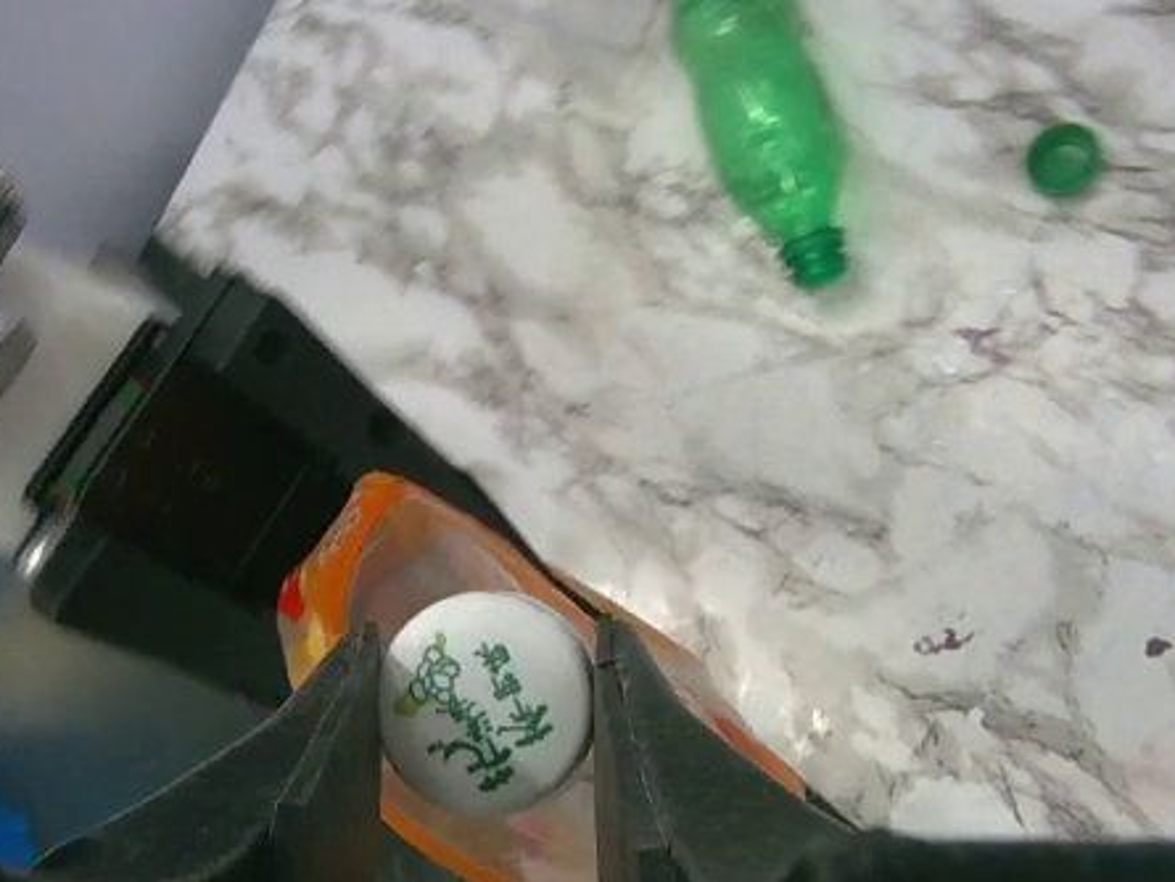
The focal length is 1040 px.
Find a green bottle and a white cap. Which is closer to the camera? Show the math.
Green bottle: at (738, 33), depth ≈ 47.2 cm
White cap: at (487, 672), depth ≈ 13.0 cm
Comparison: 13.0 < 47.2
Closer: white cap
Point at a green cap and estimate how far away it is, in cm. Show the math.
Location: (1062, 162)
Edge pixels: (1064, 122), (1064, 196)
Size in pixels = 196 − 122 = 74 px
Real size ≈ 3.1 cm
Distance = focal length × real size ÷ size in pixels = 1040 × 3.1 ÷ 74 = 43.6 cm
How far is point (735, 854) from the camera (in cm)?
6.9
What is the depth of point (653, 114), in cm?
55.2
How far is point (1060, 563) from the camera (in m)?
0.441
